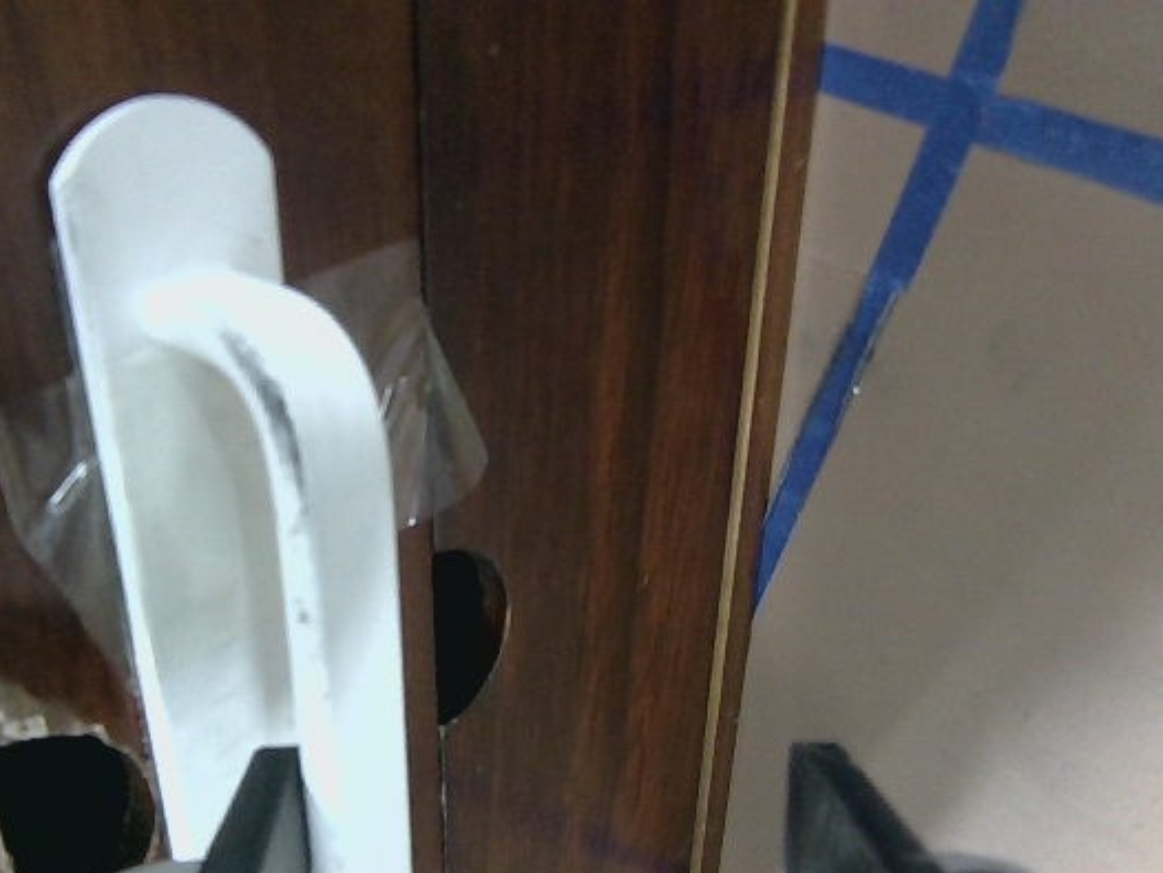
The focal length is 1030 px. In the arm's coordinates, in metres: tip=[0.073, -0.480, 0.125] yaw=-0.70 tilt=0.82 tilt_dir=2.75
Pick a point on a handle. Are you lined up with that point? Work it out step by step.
Handle: pixel (224, 445)
Where the gripper would land, going straight down: (923, 531)
Error right in the picture ≈ -0.032 m
Error up in the picture ≈ 0.055 m
Picture right, in the arm's axes = (cos(yaw), sin(yaw)) = (cos(-0.70), sin(-0.70)) = (0.765, -0.644)
Picture up, in the arm's axes = (-sin(yaw), cos(yaw)) = (0.644, 0.765)
Move = error right * picture right + error up * picture up = -0.032 * (0.765, -0.644) + 0.055 * (0.644, 0.765) = (0.011, 0.063) m
Target = tip + move = (0.073, -0.480) + (0.011, 0.063) = (0.084, -0.417) m
Distance to move = sqrt(0.011^2 + 0.063^2) = 0.064 m
Lined up (within 0.02 m)? 0.064 >= 0.02, so no
